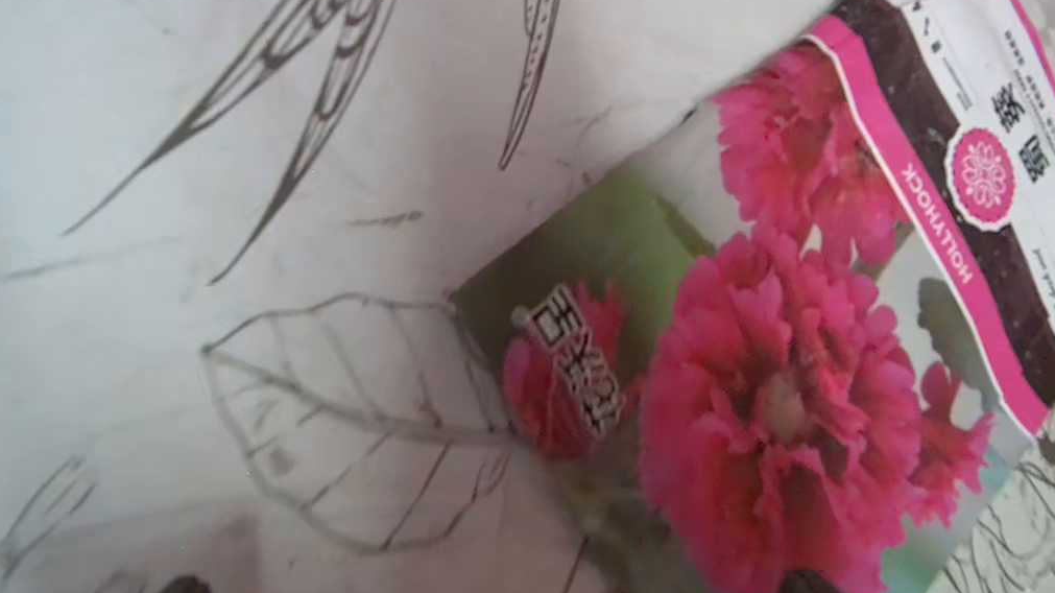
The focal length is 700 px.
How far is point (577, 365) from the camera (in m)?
0.13
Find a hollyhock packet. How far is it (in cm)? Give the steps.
Location: (787, 338)
Opposite edges: (679, 125), (981, 511)
Size in pixels = sqrt((981 - 679)**2 + (511 - 125)**2) = 490 px
Real size ~ 11.3 cm
Distance from the camera = focal length * real size / size in pixels = 700 * 11.3 / 490 = 16.1 cm
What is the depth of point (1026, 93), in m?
0.19
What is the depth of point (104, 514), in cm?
10.6
